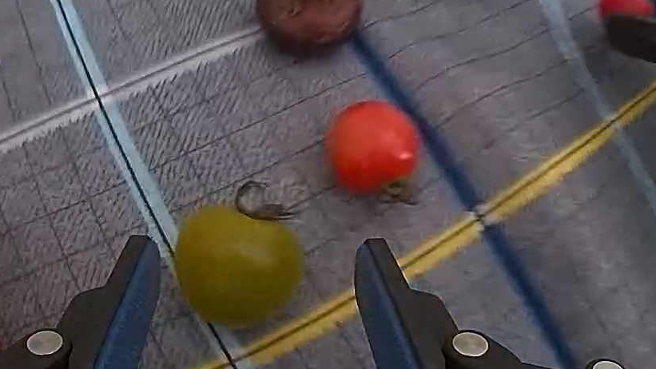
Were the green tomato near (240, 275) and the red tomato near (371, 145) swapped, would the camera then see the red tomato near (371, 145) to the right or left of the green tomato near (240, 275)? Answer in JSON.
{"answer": "left"}
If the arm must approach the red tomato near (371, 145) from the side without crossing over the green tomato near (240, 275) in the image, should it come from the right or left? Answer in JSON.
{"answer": "right"}
